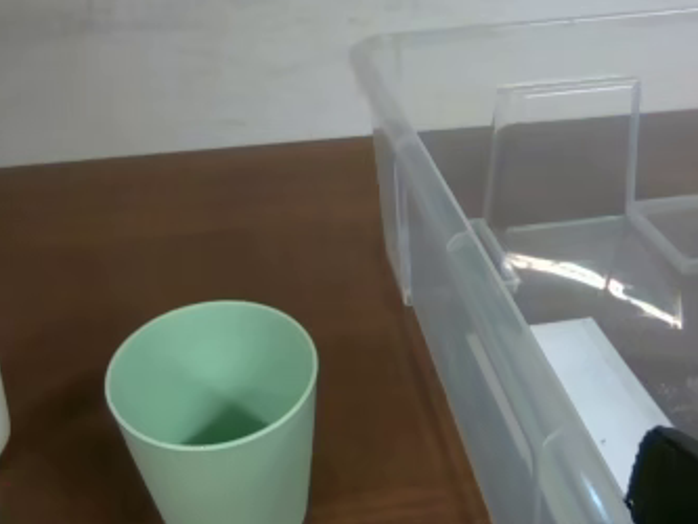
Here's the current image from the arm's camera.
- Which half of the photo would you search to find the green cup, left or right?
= left
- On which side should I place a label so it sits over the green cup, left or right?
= left
